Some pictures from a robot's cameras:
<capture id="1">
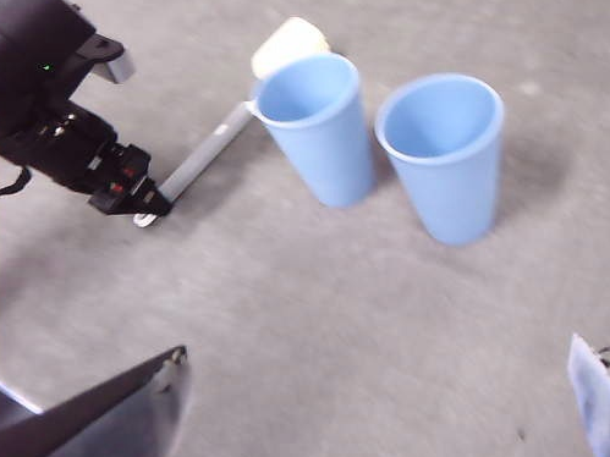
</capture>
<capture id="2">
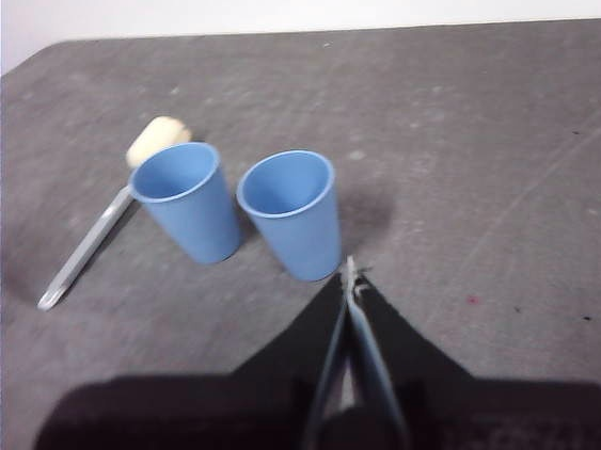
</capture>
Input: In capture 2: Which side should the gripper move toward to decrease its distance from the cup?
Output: left
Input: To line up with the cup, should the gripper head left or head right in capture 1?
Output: right
